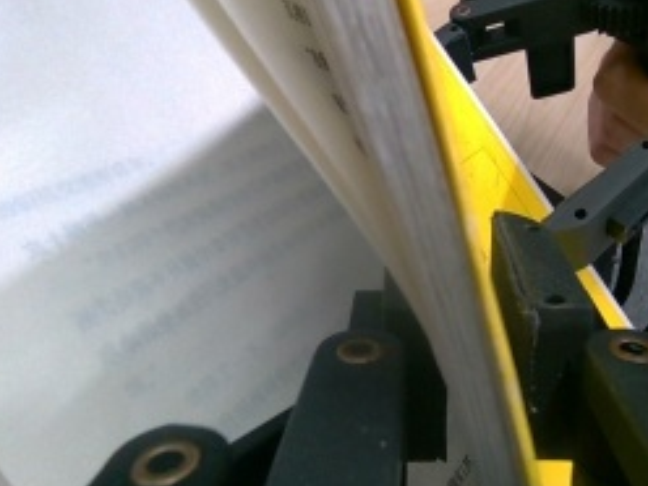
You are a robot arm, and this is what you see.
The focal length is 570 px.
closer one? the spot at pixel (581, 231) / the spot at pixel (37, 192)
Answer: the spot at pixel (581, 231)
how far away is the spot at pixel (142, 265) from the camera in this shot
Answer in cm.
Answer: roughly 18.3 centimetres
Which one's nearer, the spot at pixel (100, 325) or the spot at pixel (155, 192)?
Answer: the spot at pixel (100, 325)
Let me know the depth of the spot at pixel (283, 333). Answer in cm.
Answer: roughly 18.4 centimetres
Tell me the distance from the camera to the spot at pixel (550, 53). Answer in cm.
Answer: roughly 19.4 centimetres
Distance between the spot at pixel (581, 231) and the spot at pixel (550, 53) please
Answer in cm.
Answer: roughly 9.7 centimetres
